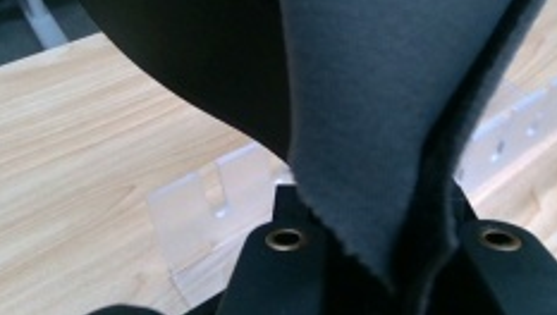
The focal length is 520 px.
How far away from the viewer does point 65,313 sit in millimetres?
344

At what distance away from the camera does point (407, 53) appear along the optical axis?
6.6cm

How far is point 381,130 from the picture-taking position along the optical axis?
0.069 meters

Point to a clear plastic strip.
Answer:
(216, 201)

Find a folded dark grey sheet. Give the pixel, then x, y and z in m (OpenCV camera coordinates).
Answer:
(402, 58), at (0.016, -0.013, 0.066)

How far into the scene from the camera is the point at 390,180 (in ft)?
0.236

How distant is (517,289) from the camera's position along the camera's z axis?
6.6 centimetres

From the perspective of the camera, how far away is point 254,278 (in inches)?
2.81

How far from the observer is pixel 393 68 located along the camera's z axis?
6.7cm
